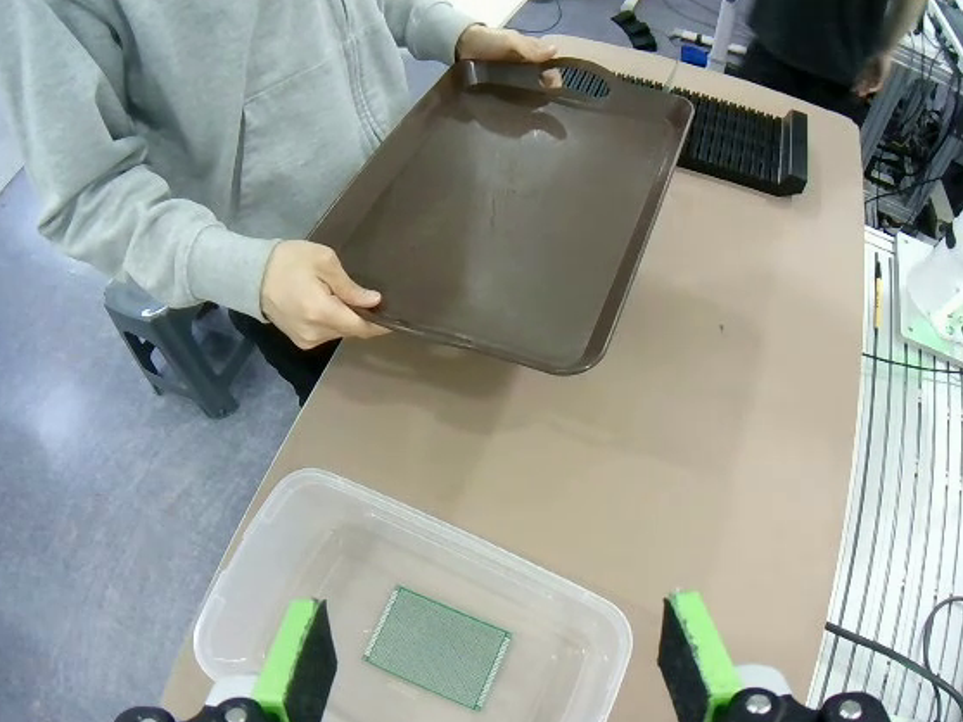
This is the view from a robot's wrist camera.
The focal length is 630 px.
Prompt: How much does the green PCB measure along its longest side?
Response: 11.8 centimeters.

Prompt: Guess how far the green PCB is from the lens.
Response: 54.5 centimeters.

